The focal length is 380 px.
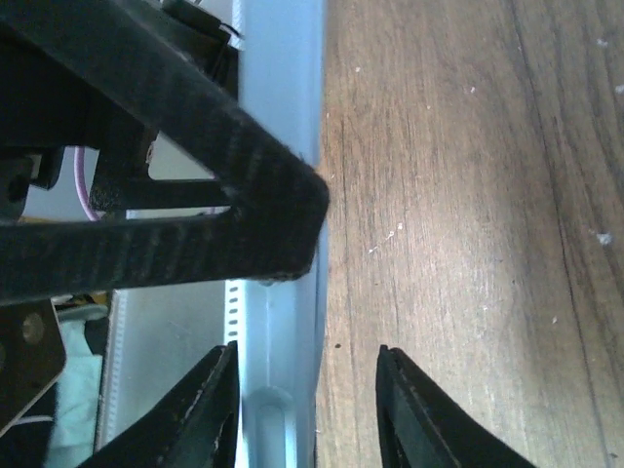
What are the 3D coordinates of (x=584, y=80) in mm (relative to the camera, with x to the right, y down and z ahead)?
(133, -74, 182)

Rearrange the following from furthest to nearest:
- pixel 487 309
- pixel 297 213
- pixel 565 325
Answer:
pixel 487 309 > pixel 565 325 > pixel 297 213

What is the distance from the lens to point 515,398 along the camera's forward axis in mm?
183

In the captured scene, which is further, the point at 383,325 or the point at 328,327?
the point at 328,327

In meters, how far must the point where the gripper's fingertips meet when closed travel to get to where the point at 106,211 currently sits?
0.098

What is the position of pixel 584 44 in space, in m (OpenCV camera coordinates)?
(0.135, -0.093, 0.185)

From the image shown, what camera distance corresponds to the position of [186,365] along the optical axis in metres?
0.441

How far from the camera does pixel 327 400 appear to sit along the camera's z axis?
10.74 inches

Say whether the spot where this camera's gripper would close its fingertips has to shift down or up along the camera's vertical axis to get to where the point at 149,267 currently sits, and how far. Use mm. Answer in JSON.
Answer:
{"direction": "up", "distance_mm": 29}

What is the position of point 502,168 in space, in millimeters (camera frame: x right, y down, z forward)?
(104, -36, 205)

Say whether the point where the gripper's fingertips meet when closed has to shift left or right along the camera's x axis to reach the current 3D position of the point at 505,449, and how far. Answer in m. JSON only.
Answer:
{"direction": "right", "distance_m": 0.026}

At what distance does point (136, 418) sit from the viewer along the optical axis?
0.529 metres

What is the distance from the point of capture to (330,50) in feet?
1.097

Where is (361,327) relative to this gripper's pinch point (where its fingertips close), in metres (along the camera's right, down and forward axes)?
(0.033, 0.029, 0.165)

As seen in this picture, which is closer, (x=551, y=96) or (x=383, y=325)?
(x=551, y=96)

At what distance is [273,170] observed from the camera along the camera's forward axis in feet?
0.185

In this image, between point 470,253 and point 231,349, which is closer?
point 231,349

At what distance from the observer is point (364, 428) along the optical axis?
246mm

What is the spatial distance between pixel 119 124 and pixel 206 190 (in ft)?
0.124

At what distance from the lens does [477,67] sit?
0.226 meters

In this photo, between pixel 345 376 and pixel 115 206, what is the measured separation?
0.192m

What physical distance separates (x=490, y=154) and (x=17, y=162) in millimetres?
212

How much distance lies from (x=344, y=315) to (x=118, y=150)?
0.189 meters

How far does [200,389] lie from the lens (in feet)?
0.229

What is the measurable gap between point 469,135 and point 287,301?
19.5 cm

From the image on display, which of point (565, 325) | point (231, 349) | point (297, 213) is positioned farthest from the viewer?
point (565, 325)

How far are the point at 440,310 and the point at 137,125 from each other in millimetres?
181
